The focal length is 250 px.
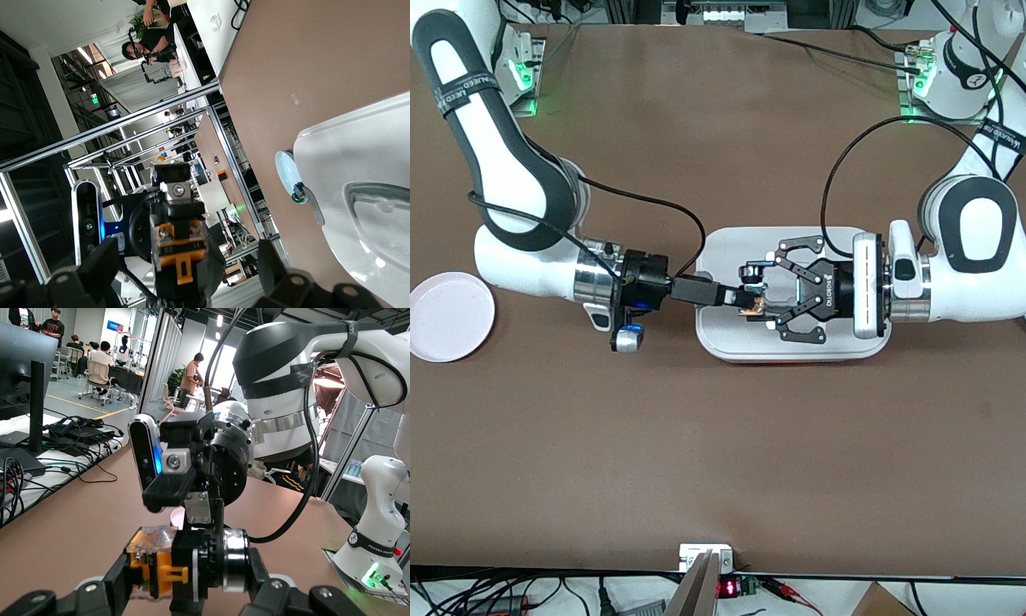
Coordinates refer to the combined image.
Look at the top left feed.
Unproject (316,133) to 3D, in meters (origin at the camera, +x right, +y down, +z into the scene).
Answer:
(0.133, -0.026, 0.298)

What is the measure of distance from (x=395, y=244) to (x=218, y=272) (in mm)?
182

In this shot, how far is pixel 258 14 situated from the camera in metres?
0.634

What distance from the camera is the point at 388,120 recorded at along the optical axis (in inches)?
7.64

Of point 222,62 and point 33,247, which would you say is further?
point 33,247

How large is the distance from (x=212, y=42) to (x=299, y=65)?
665 millimetres

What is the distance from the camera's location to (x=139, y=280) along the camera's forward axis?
0.266 m

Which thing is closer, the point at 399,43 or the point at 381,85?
the point at 399,43

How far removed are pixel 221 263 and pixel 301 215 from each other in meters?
0.697

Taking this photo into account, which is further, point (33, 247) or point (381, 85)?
point (33, 247)

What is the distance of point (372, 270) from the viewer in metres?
0.300

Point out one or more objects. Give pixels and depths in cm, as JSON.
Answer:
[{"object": "switch", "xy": [180, 247], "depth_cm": 15.8}]

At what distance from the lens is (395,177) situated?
0.210 meters

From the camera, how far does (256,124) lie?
985 millimetres

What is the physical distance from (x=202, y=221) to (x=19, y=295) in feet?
0.340

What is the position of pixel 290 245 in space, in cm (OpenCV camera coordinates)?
(40.2, 42.9, 117.2)

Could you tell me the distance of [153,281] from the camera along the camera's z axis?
25.9cm

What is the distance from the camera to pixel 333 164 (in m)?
0.285
